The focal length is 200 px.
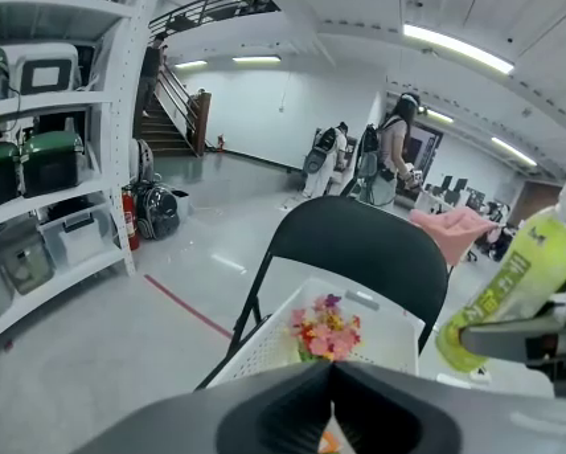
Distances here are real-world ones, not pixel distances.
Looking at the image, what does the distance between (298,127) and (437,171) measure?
380.9 cm

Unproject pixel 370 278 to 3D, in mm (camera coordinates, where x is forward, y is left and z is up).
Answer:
(411, -198, -115)

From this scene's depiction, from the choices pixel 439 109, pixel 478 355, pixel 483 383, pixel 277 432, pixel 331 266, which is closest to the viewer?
pixel 277 432

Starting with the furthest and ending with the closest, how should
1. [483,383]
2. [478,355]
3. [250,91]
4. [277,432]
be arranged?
[250,91], [483,383], [478,355], [277,432]

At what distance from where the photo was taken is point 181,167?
11.476ft

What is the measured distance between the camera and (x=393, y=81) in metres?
3.497

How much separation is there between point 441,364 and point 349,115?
13.656 ft

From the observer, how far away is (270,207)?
2.758 metres

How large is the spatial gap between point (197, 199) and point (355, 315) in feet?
8.032

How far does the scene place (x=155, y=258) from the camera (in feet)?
4.510

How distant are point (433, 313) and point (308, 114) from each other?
443.0cm

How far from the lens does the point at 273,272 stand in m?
1.527

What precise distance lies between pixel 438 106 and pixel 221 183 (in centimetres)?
454.0

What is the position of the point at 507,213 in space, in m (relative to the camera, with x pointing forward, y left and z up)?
(2.085, -3.662, 0.424)

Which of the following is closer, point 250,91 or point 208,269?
point 208,269

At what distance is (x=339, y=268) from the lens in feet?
1.458

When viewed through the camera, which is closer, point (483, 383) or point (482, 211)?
point (483, 383)

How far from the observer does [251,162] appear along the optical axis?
4.785 m

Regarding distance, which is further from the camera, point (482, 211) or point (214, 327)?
point (482, 211)

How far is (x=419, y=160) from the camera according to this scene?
4.910 meters

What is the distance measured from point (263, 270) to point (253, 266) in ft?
3.371

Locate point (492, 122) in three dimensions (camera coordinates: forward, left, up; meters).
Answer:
(2.655, -4.190, 2.530)

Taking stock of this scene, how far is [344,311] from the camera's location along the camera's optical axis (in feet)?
1.275
